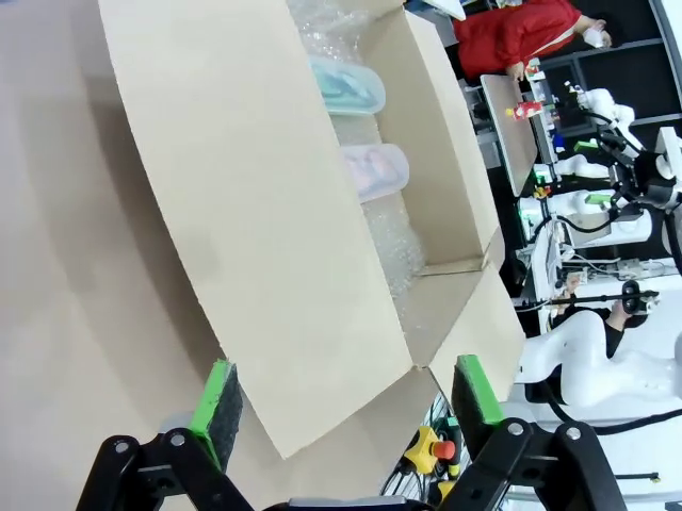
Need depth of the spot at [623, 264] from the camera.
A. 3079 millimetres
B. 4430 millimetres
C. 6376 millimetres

B

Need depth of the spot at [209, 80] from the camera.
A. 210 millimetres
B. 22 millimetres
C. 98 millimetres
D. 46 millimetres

A

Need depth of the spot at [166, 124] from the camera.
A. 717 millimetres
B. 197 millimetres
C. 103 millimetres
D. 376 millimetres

B

